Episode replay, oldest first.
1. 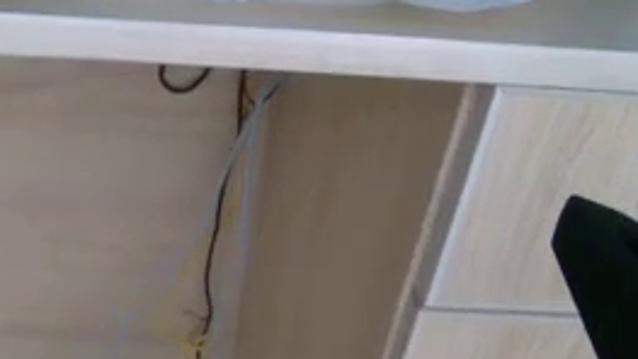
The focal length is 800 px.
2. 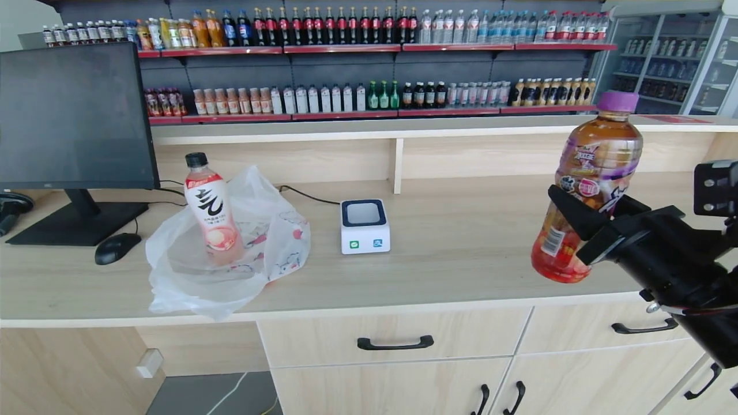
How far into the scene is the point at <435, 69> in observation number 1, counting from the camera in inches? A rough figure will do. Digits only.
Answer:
15
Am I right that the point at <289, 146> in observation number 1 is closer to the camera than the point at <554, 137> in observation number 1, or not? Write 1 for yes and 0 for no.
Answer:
0
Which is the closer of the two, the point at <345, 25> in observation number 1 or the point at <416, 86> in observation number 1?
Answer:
point at <345, 25> in observation number 1
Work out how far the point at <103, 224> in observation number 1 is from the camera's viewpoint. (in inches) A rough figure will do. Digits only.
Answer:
36
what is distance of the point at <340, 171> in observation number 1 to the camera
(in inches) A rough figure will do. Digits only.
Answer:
23
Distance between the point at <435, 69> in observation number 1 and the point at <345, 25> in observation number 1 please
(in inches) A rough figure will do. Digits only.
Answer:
2
